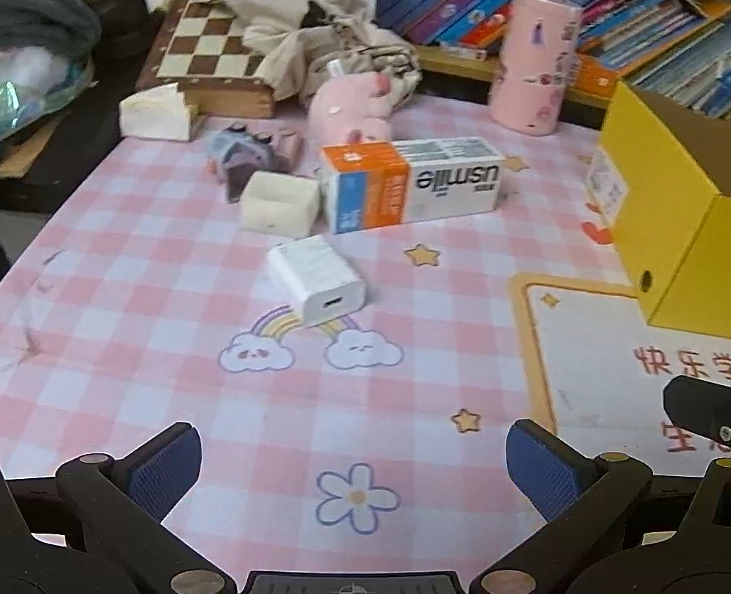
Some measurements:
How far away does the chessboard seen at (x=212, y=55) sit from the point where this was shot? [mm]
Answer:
approx. 504 millimetres
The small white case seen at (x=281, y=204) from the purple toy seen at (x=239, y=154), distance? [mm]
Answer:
approx. 71 millimetres
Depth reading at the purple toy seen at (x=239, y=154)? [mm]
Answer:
approx. 402 millimetres
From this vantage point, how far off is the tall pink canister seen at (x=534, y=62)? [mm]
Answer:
approx. 527 millimetres
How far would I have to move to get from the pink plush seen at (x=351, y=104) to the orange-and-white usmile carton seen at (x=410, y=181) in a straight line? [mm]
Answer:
approx. 99 millimetres
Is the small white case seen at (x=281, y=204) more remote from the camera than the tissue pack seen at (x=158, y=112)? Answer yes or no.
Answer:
no
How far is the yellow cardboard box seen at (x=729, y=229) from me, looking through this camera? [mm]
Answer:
approx. 292 millimetres
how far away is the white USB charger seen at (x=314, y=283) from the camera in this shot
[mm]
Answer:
approx. 312 millimetres
